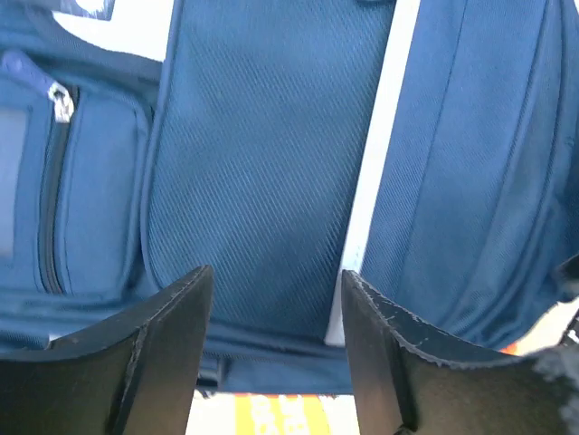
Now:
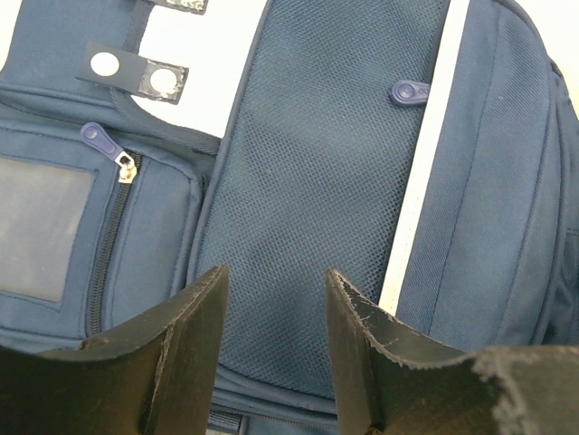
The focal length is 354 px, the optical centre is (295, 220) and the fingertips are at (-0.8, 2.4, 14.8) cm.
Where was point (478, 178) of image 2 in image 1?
[459, 86]
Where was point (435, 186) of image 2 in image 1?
[408, 99]
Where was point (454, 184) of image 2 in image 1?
[431, 94]
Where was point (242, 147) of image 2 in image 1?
[187, 68]
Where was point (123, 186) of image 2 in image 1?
[61, 124]
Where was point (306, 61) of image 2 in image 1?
out of view
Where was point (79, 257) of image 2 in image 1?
[24, 206]
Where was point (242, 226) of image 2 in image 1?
[195, 161]
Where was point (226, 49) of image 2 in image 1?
out of view
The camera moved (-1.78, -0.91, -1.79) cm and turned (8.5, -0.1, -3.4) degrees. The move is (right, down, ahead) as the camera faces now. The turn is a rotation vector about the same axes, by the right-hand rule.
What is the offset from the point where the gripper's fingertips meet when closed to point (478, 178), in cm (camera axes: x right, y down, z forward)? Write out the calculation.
In image 1: (459, 86)
Lens distortion: small
Corrected for the turn = (459, 86) rotated by (-8.5, 0.1, 3.4) degrees = (459, 153)
Disparity in y = 153 - 178 = -25 px
Pixels from centre = 153 - 220 = -67 px
Depth = (focal length * move down - pixels from centre * move ahead) / disparity = (354 * (-0.91) - (-67) * (-1.79)) / (-25) = (-322.14 - 119.93) / (-25) = -442.07 / (-25) = 17.7 cm
Right of the camera = (x - centre x) * depth / focal length = (478 - 295) * 17.7 / 354 = 9.2 cm
Down from the camera = (y - centre y) * depth / focal length = (178 - 220) * 17.7 / 354 = -2.1 cm
Offset = (right, down, depth) - fingertips = (9.2, -2.1, 17.7) - (-0.8, 2.4, 14.8) = (10.0, -4.5, 2.9) cm
Between the fingers? no
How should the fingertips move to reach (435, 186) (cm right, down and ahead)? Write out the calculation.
In image 1: (408, 99)
Lens distortion: small
Corrected for the turn = (408, 99) rotated by (-8.5, 0.1, 3.4) degrees = (410, 162)
Disparity in x = 410 - 435 = -25 px
Pixels from centre = 410 - 295 = 115 px
Depth = (focal length * move right - pixels from centre * move ahead) / disparity = (354 * (-1.78) - 115 * (-1.79)) / (-25) = (-630.12 - (-205.85)) / (-25) = -424.27 / (-25) = 17.0 cm
Right of the camera = (x - centre x) * depth / focal length = (435 - 295) * 17.0 / 354 = 6.7 cm
Down from the camera = (y - centre y) * depth / focal length = (186 - 220) * 17.0 / 354 = -1.6 cm
Offset = (right, down, depth) - fingertips = (6.7, -1.6, 17.0) - (-0.8, 2.4, 14.8) = (7.5, -4.0, 2.2) cm
Between the fingers? no
